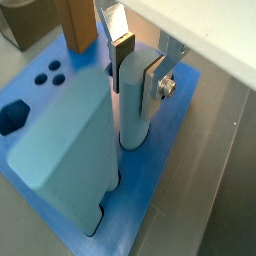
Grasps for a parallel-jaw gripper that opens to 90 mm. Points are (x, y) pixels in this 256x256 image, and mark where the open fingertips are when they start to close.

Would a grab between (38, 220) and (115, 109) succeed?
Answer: Yes

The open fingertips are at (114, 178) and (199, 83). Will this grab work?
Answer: No

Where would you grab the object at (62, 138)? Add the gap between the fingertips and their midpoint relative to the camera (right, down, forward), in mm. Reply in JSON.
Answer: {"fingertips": [[10, 225], [132, 106]], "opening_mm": 85, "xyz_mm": [-26, 12, 94]}

